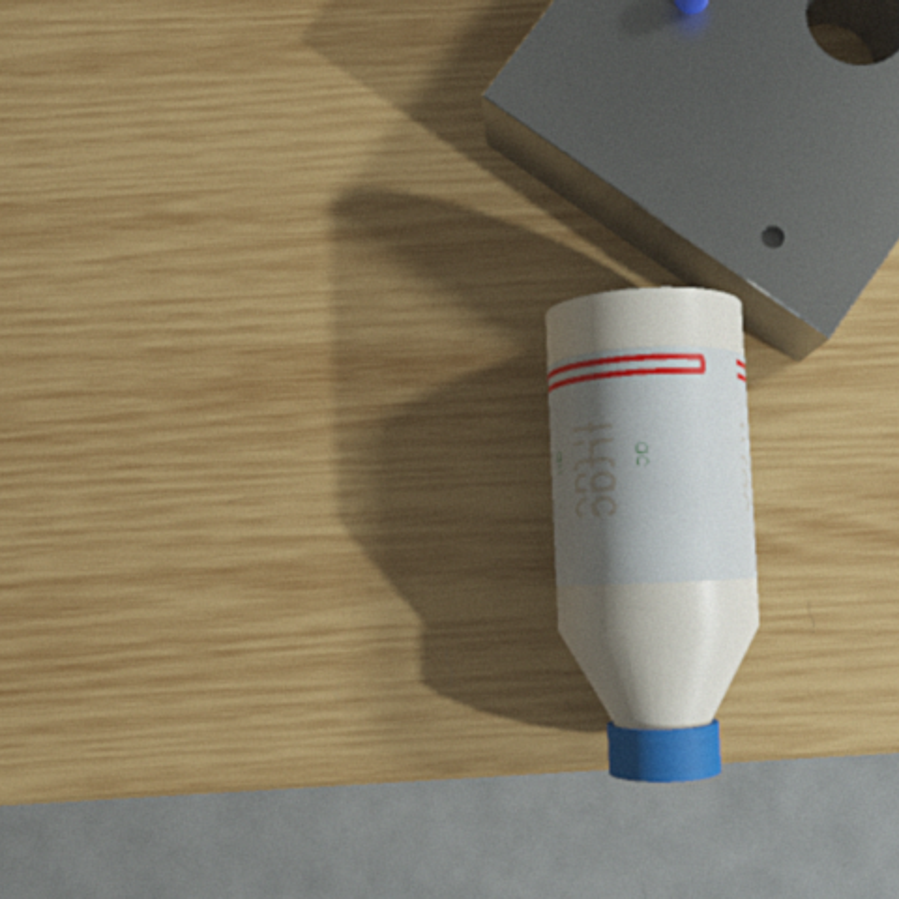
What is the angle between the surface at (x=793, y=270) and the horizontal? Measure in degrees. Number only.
0

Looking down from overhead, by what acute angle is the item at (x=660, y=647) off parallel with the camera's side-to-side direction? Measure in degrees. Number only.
88

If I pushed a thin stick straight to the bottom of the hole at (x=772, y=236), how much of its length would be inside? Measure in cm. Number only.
0.6

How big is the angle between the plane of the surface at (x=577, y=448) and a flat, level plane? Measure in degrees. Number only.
50

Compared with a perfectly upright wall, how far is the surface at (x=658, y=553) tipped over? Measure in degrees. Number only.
86

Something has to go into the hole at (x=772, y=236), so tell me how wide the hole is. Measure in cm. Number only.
0.6

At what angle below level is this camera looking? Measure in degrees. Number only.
83

